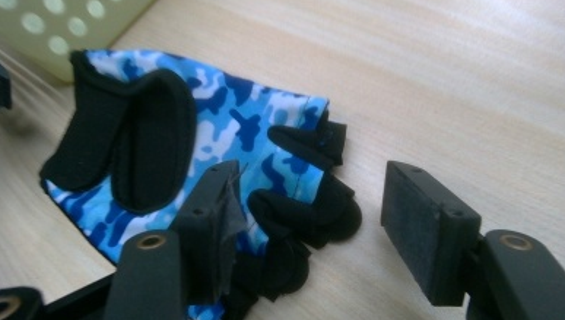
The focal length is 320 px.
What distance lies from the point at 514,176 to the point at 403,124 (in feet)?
0.145

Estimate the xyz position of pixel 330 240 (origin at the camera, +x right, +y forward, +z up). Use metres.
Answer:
(0.019, 0.122, -0.031)

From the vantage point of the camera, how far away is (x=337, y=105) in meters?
0.148

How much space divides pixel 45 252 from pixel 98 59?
0.329 ft

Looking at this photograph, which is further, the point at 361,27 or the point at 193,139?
the point at 361,27

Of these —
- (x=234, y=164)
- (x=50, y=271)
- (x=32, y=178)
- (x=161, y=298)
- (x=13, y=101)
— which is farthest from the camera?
(x=13, y=101)

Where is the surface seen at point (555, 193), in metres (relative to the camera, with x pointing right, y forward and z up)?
(0.096, 0.111, -0.012)

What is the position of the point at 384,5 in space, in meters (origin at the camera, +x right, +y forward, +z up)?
(0.053, 0.165, 0.081)

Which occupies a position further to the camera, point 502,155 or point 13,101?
point 13,101

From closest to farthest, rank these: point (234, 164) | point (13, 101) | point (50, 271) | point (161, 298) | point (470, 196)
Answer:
point (161, 298), point (234, 164), point (470, 196), point (50, 271), point (13, 101)

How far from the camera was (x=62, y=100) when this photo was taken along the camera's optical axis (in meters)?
0.200

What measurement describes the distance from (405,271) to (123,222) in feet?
0.366

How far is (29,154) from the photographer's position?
18.8 cm

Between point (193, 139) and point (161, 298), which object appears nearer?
point (161, 298)

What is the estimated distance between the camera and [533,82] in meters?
0.129

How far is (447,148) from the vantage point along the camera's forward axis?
127mm

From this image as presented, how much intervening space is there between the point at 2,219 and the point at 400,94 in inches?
8.56

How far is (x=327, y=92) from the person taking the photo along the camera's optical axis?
15.2 centimetres

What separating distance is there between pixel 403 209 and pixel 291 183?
0.146 feet

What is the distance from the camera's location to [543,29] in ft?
0.450

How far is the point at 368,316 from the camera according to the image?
0.110m

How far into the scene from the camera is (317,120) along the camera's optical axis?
0.397 ft
